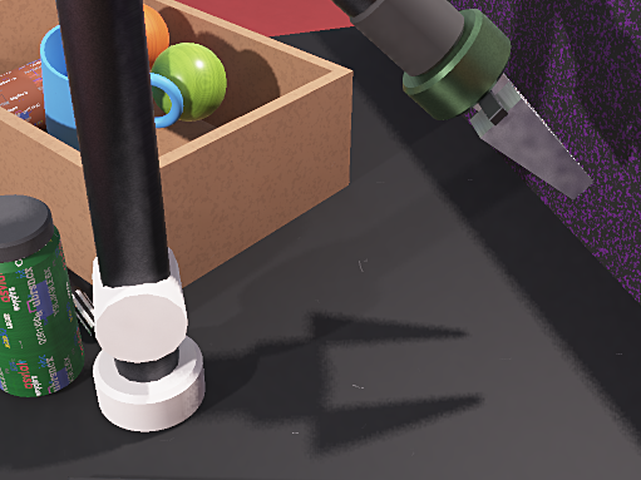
Q1. Which one is more distant from the lens: the point at <326, 130> or the jar located at <20, 293>?
A1. The point at <326, 130>.

Q2. What's the depth to the point at <187, 228>?
A2. Around 71.3 cm.

Q3. How far back from the lens is the point at <102, 197>?
A3. Around 51.6 cm.

Q4. Hey, which is nearer the camera, the point at <415, 108> or the point at <333, 105>?
A4. The point at <333, 105>.

